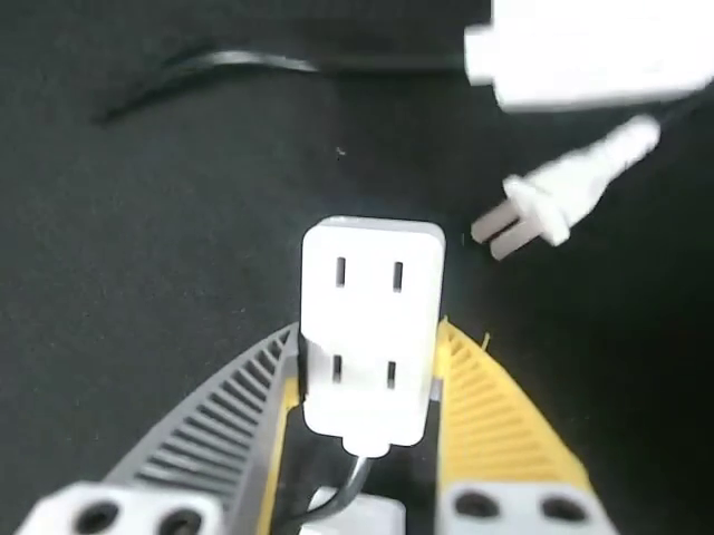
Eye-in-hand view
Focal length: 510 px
**Question:** What's the distance to the socket block seen at (368,301) from the camera position?
**Answer:** That's 12.1 cm.

**Question:** What's the distance from my viewpoint to the spot at pixel (632,301)?
**Answer:** 14.9 cm or so.

**Question:** Compared with the spot at pixel (112,338), is the spot at pixel (326,149) farther from the camera? (yes/no)
**Answer:** no

